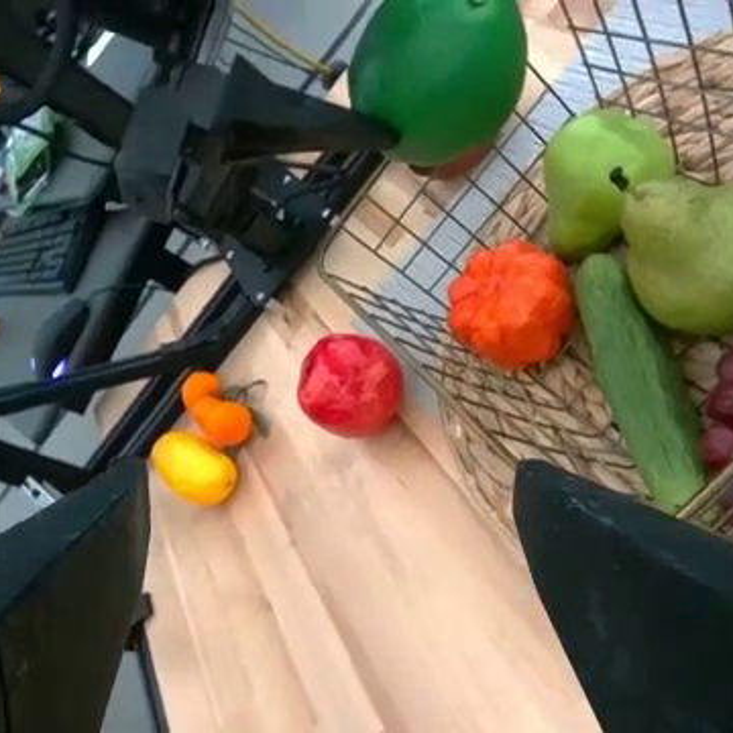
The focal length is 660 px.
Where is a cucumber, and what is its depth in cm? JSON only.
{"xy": [636, 377], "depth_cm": 34.1}
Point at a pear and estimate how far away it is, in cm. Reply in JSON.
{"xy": [713, 251], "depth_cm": 30.7}
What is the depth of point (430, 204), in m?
0.585
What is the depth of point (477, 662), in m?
0.396
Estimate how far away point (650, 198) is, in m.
0.313
